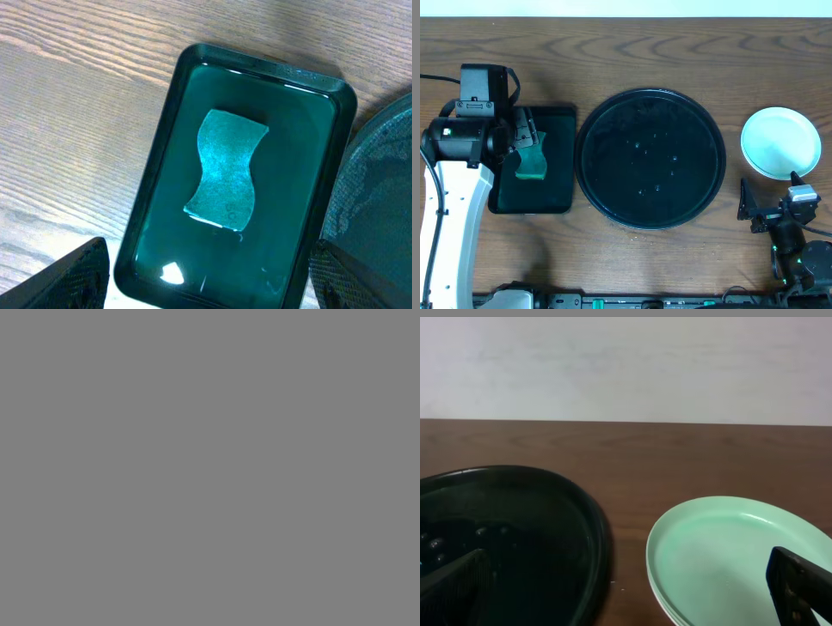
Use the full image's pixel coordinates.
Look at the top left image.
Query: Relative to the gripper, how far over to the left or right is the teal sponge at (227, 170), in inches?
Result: right 0.7
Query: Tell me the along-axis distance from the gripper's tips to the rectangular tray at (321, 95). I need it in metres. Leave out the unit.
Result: 0.239
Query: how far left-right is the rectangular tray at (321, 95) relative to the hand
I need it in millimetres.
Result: right 125
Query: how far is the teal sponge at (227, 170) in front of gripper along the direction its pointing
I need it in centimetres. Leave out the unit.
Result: 18.3
